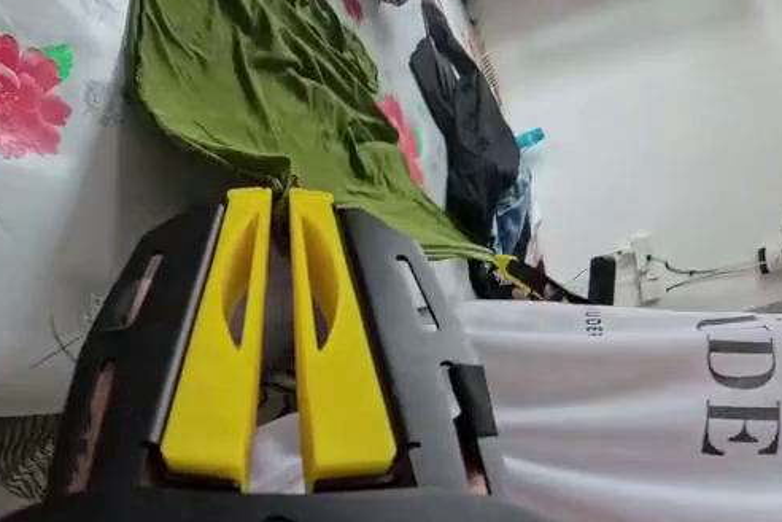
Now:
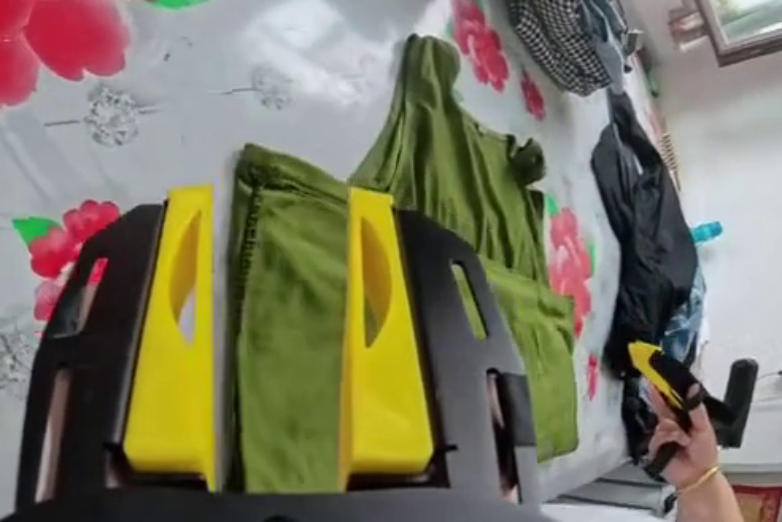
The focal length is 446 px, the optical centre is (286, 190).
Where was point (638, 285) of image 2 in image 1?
[465, 167]
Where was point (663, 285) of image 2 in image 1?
[488, 167]
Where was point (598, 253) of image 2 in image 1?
[424, 139]
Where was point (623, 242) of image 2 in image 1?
[447, 133]
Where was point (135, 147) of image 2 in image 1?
out of view
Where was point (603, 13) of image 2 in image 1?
out of view
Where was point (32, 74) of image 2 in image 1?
out of view
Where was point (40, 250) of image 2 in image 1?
out of view
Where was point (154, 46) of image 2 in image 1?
out of view
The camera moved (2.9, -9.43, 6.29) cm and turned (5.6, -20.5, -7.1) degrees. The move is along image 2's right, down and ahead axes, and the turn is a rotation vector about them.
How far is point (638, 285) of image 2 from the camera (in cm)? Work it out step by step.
In image 1: (465, 167)
Lens distortion: too large to triangulate
Depth by eye: about 77.2 cm
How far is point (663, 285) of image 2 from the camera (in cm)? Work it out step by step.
In image 1: (488, 167)
Lens distortion: too large to triangulate
Depth by eye: about 77.5 cm
